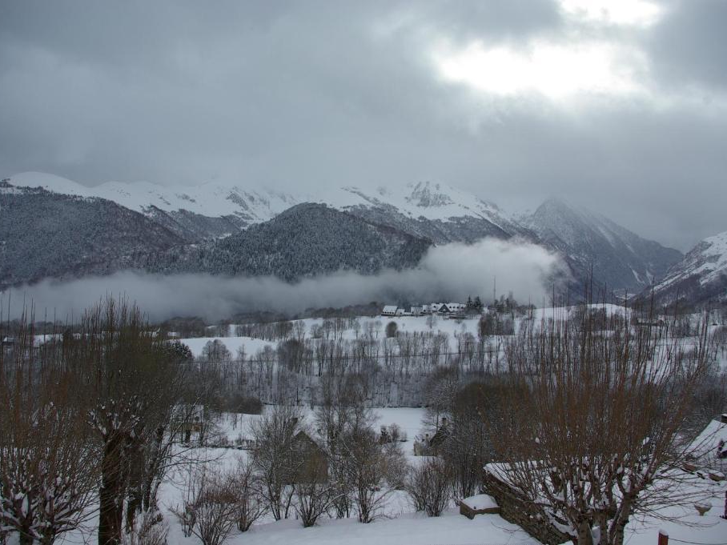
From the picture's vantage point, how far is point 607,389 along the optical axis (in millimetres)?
9325

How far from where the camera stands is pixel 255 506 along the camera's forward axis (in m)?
22.8

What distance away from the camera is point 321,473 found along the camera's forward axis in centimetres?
2669

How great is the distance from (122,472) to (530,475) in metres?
13.1

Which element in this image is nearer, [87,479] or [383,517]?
[87,479]

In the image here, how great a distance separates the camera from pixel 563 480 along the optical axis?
31.3ft

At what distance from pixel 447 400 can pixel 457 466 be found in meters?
24.4

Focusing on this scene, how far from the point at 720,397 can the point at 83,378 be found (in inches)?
2511

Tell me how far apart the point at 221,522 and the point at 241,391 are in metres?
58.1

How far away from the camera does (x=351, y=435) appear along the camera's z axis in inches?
1336

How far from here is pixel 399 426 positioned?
200 feet

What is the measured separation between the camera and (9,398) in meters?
10.9

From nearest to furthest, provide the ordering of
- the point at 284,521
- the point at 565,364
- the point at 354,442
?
the point at 565,364 → the point at 284,521 → the point at 354,442

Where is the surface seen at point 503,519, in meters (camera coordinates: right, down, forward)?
(5.69, 10.13, 18.84)

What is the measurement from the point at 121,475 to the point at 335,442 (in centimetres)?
2122

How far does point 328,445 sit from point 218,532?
17949 mm

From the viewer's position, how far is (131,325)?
18.0 metres

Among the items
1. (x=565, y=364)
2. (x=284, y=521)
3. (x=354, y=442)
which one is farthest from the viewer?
(x=354, y=442)

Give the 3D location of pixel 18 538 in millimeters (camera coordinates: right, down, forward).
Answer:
(-9989, 7716, 12864)

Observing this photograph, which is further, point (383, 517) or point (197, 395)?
point (197, 395)

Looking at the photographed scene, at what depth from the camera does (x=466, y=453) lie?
3170 cm

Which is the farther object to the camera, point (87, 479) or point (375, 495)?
point (375, 495)

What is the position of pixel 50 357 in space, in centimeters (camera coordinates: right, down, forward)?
(-905, 247, 1291)
